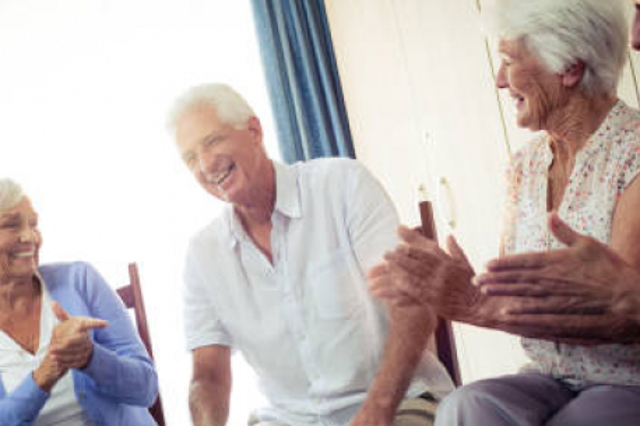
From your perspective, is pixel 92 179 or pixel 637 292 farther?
pixel 92 179

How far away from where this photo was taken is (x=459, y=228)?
3404mm

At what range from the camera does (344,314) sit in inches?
73.7

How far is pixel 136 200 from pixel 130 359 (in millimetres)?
1697

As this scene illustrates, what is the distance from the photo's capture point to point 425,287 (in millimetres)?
1538

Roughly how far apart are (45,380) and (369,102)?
2.37 meters

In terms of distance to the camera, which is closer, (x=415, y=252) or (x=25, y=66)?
(x=415, y=252)

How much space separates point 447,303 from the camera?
1.54 meters

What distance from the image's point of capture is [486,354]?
3.36 meters

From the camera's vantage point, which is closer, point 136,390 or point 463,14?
point 136,390

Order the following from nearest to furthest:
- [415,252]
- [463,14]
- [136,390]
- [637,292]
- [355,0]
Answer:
1. [637,292]
2. [415,252]
3. [136,390]
4. [463,14]
5. [355,0]

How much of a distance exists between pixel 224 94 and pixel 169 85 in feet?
5.89

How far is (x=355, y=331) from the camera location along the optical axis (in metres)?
1.86

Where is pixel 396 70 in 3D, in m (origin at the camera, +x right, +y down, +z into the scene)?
(0.31, -0.58, 3.66)

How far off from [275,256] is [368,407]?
1.41 ft

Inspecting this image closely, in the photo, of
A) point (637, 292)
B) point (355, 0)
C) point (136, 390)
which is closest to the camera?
point (637, 292)

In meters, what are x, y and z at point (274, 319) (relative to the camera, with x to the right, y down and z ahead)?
(-0.10, 0.23, 1.92)

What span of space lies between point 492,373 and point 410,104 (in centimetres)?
110

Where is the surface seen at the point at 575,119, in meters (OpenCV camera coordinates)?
(0.47, -0.17, 1.67)

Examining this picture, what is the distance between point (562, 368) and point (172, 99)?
1.04 meters

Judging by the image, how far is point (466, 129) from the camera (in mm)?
3320

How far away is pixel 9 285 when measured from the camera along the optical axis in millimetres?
2088

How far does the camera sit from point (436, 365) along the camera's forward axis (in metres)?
1.92
